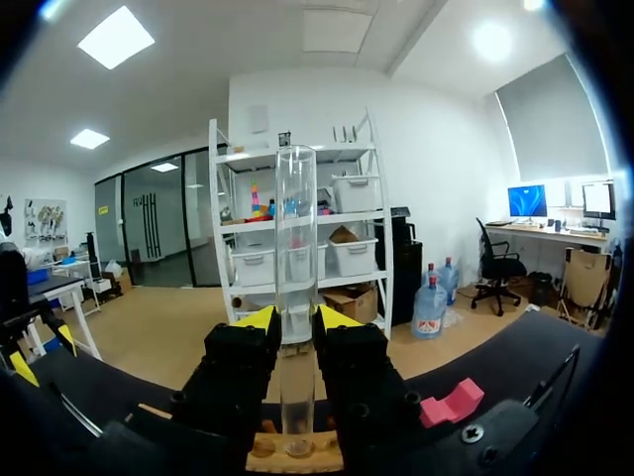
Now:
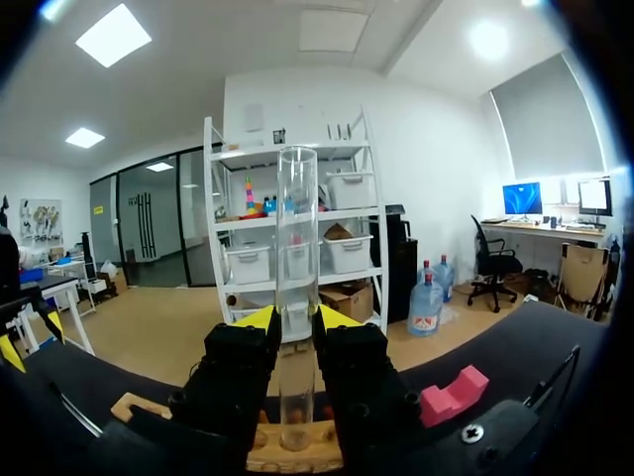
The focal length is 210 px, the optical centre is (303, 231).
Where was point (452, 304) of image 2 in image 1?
[456, 307]
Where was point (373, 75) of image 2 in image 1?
[378, 76]
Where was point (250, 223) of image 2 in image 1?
[255, 226]
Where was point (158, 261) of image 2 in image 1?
[162, 260]
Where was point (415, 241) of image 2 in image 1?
[420, 244]
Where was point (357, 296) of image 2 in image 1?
[361, 298]
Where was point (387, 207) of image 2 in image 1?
[393, 210]
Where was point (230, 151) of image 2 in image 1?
[235, 153]
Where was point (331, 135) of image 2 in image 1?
[336, 137]
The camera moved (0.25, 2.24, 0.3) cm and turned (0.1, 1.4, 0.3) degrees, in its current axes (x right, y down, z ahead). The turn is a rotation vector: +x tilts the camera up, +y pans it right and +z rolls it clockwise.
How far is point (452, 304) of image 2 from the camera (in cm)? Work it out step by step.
In image 1: (456, 307)
Lens distortion: too large to triangulate
Depth ≈ 156.5 cm
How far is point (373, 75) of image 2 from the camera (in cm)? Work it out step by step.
In image 1: (378, 76)
Lens distortion: too large to triangulate
Depth ≈ 168.0 cm
